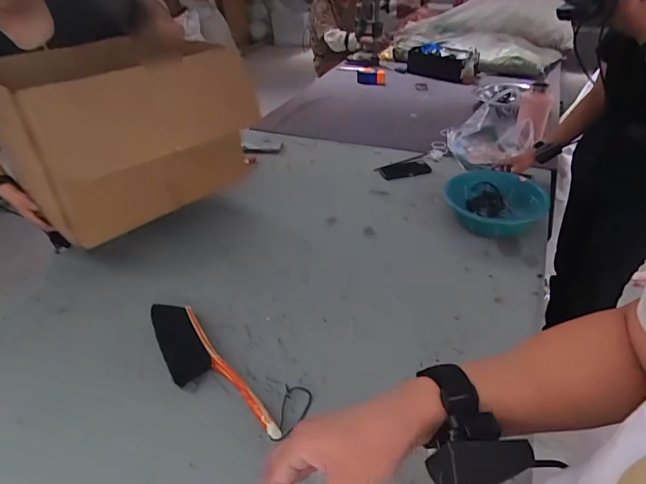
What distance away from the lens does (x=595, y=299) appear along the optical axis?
123.7 centimetres

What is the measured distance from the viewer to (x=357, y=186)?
4.745 ft

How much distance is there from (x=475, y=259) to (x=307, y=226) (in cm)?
47.2

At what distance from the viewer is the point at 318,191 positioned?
1393 millimetres

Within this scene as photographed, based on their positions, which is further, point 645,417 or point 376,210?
point 376,210

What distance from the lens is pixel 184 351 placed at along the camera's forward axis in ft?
2.86

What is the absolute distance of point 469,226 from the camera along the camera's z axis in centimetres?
118.2

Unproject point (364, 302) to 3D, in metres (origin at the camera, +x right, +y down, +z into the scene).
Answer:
(0.097, 0.145, 1.014)

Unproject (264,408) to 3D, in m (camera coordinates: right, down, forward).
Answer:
(-0.103, 0.294, 0.754)

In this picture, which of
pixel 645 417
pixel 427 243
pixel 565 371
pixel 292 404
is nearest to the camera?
pixel 645 417

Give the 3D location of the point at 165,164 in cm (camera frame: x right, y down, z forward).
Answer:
(-40.0, -19.6, 108.9)

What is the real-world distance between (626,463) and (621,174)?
1172 mm

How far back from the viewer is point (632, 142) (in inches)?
44.34

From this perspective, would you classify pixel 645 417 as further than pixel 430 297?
No

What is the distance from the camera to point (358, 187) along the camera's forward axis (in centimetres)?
144.8

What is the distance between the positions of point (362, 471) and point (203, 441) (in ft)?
1.80

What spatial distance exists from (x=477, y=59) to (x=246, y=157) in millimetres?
1421

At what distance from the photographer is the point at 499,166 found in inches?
55.72

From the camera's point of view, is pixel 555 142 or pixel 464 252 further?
pixel 555 142

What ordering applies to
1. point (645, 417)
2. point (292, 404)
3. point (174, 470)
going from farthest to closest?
point (292, 404) → point (174, 470) → point (645, 417)

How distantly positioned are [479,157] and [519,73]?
51.30 inches

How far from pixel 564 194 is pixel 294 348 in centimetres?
166.6

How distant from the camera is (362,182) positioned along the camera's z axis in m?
1.51
